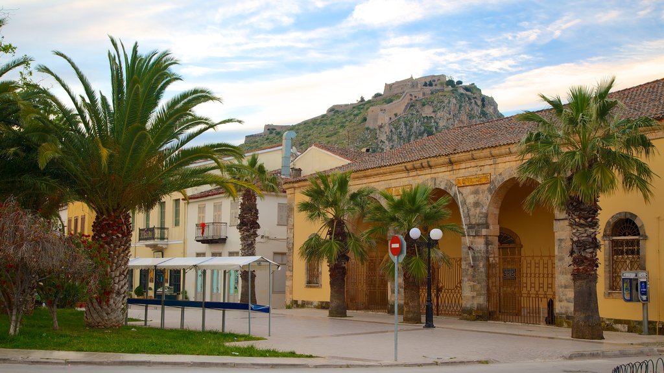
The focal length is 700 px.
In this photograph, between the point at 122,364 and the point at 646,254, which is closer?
the point at 122,364

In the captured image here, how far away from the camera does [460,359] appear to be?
44.3 ft

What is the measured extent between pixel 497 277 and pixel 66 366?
50.8ft

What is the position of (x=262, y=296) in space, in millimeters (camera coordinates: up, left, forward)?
(-5891, 3702, 37625)

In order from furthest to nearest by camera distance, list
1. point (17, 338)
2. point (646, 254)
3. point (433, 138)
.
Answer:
point (433, 138), point (646, 254), point (17, 338)

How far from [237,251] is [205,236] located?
102 inches

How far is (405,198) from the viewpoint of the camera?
2230cm

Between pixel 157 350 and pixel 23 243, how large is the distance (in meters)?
3.70

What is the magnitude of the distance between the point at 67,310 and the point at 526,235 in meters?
17.9

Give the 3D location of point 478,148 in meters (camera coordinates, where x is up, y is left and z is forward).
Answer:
(1.29, -5.01, 23.92)

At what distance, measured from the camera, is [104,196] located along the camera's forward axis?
17891 mm

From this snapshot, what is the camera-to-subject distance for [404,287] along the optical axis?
24.2m

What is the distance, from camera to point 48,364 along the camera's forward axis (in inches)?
491

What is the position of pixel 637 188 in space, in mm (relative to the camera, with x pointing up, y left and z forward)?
(-61, -8217, 18906)

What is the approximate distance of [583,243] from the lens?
56.4 ft

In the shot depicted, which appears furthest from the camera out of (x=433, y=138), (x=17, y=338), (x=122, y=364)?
(x=433, y=138)

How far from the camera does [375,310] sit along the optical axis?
2950 centimetres

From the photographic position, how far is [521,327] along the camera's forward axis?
2156 centimetres

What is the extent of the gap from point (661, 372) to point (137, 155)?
12529mm

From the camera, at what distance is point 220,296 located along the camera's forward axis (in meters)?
38.5

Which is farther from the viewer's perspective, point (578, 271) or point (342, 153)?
point (342, 153)

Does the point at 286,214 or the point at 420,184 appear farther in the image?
the point at 286,214

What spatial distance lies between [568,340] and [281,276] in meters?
23.1
